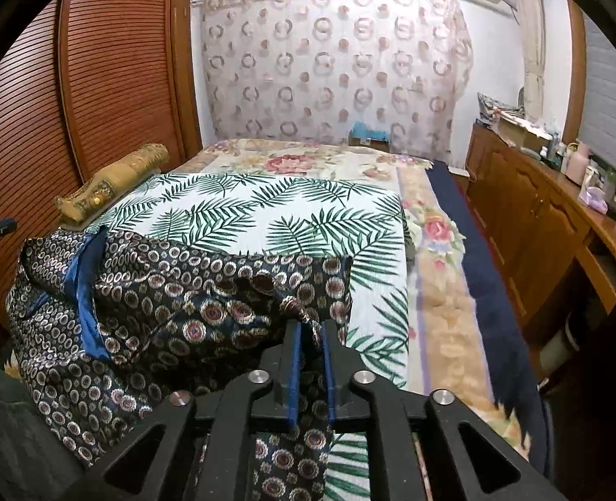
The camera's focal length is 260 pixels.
Out of point <475, 366> and point <456, 217>, closest to the camera is point <475, 366>.
Seen from the camera, point <200, 332> lies at a depth of 134 millimeters.
Measured from the camera, point <147, 128> is 1039 millimeters away.
